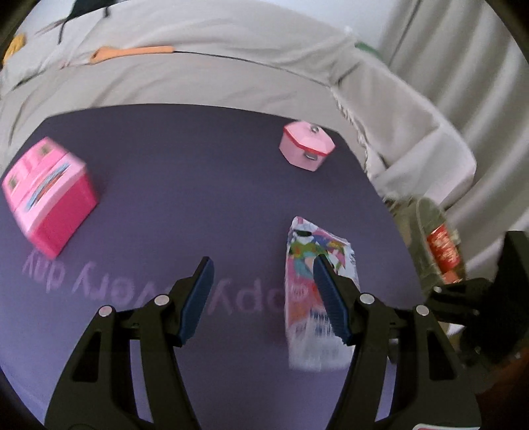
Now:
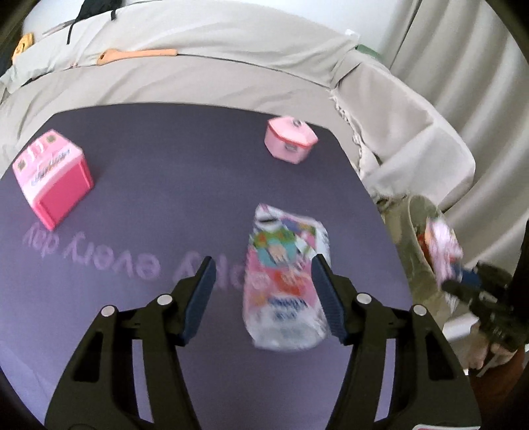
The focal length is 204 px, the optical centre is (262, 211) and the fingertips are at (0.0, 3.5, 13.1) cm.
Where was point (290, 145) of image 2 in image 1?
[310, 153]
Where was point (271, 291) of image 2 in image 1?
[310, 303]
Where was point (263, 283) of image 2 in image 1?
[301, 295]
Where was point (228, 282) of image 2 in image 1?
[265, 306]
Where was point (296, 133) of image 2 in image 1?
[315, 141]
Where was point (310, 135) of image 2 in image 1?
[328, 142]
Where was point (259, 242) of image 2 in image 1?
[295, 254]
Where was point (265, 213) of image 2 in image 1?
[299, 224]
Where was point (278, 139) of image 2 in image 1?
[297, 147]
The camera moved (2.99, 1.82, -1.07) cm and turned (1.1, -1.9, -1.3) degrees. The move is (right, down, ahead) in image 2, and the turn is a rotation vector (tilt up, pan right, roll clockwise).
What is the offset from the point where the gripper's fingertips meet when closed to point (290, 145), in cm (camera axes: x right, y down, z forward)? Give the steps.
Same point in image 1: (310, 153)
Lens distortion: small
Without the rotation = (310, 153) rotated by (-1.1, 1.9, 1.3) degrees = (318, 158)
Parallax in x = 318 - 290 = 28 px
Pixels from centre = 318 - 262 = 56 px
Depth = (focal length * move right - pixels from centre * move ahead) / parallax = (204 * 2.99 - 56 * (-1.07)) / 28 = (609.96 - (-59.92)) / 28 = 669.88 / 28 = 23.9 cm
Right of the camera ~ 3.4 cm
Down from the camera ~ -8.1 cm
From the fingertips = (right, down, depth) - fingertips = (3.4, -8.1, 23.9) - (0.0, 3.5, 13.1) = (3.4, -11.6, 10.8) cm
Is that point where the fingertips would close? no
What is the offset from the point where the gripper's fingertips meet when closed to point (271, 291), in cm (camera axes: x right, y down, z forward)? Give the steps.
Same point in image 1: (310, 303)
Lens distortion: too large to triangulate
Depth by eye ~ 13.7 cm
Right of the camera ~ 0.7 cm
Down from the camera ~ 5.7 cm
From the fingertips = (right, down, depth) - fingertips = (0.7, 5.7, 13.7) - (0.0, 3.5, 13.1) = (0.7, 2.2, 0.6) cm
Is that point where the fingertips would close? no
